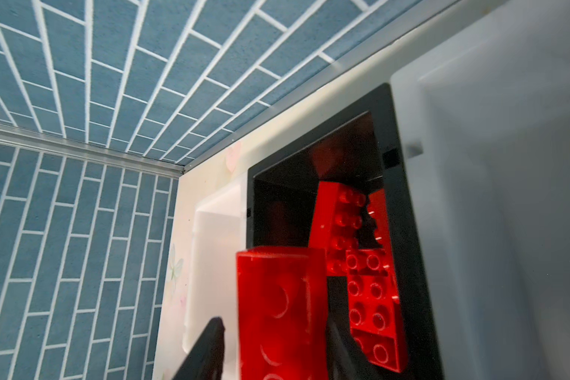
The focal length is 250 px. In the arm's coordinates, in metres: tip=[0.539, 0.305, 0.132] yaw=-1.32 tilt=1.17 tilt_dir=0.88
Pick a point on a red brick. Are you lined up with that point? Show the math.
Red brick: at (279, 322)
Going straight down, the gripper lands at: (385, 316)
Offset right in the picture: about 0.014 m (measured parallel to the ground, though from here the point appears left of the landing spot)
Offset up in the picture: about 0.003 m
Picture right, in the arm's axes = (cos(yaw), sin(yaw)) = (cos(-1.32), sin(-1.32)) = (0.248, -0.969)
Picture up, in the arm's axes = (-sin(yaw), cos(yaw)) = (0.969, 0.248)
Move = offset right * picture right + offset up * picture up = 0.014 * (0.248, -0.969) + 0.003 * (0.969, 0.248) = (0.006, -0.013) m
Target = tip + move = (0.539, 0.305) + (0.006, -0.013) = (0.545, 0.292) m
Length of the move = sqrt(0.006^2 + (-0.013)^2) = 0.014 m
Lined up (within 0.02 m)? 0.014 < 0.02, so yes
